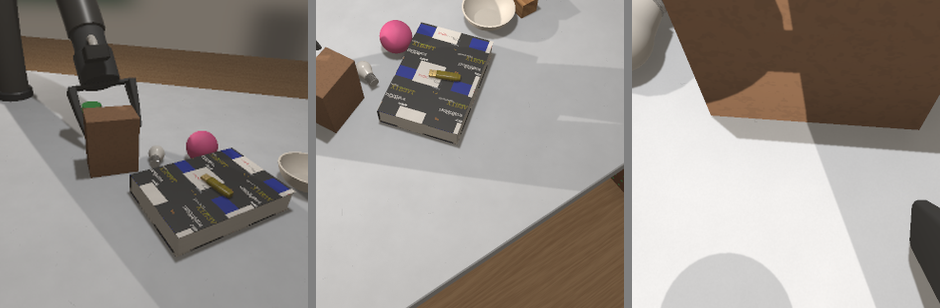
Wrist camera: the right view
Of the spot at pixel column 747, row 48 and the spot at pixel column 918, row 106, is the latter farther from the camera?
Yep
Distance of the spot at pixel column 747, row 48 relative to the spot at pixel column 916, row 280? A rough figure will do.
9cm
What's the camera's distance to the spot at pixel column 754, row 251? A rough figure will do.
15cm
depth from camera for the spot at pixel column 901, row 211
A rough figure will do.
15cm
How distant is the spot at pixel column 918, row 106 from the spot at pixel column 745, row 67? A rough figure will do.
6cm
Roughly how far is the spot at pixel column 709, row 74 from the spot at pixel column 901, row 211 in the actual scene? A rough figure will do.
8cm
